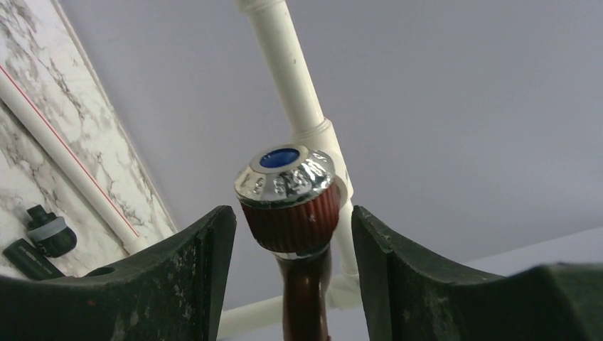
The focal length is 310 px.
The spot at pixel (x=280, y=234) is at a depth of 108 mm.
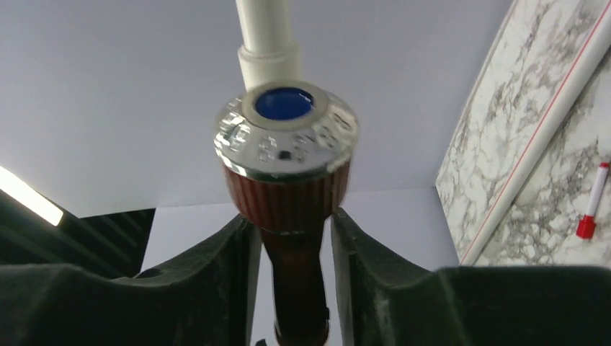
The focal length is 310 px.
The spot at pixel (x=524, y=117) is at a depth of 526 mm.
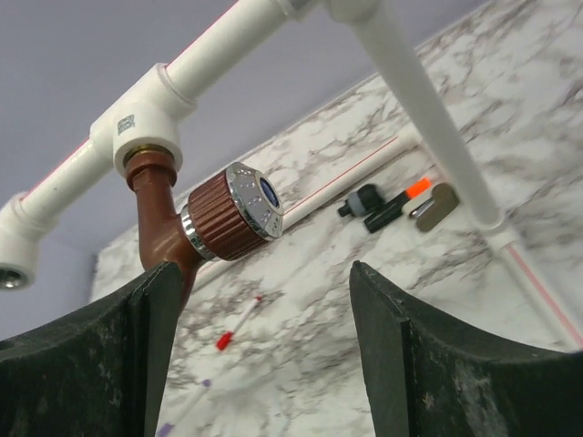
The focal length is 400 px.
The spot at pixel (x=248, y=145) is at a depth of 814 mm.
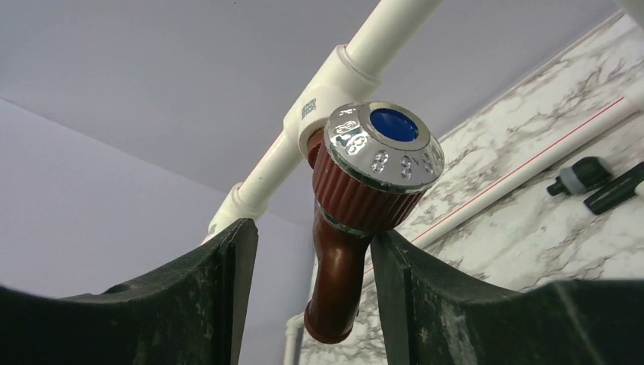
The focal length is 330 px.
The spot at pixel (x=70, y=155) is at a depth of 812 mm.
